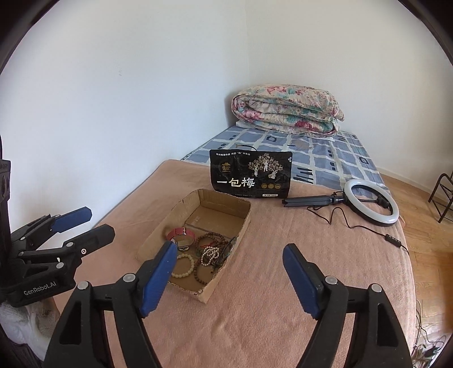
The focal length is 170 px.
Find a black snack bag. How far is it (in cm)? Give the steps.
Pixel: (239, 173)
Endpoints: (210, 171), (290, 175)
Span in the image = sqrt((290 - 210)**2 + (175 - 171)**2) = 80 px
True span ~ 23.3 cm
Depth = focal length * true span / span in the image = 170 * 23.3 / 80 = 49.5 cm
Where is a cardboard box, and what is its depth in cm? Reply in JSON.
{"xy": [205, 211], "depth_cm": 48.6}
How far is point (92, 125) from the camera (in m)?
0.376
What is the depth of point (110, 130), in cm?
44.3
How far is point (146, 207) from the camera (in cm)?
51.5
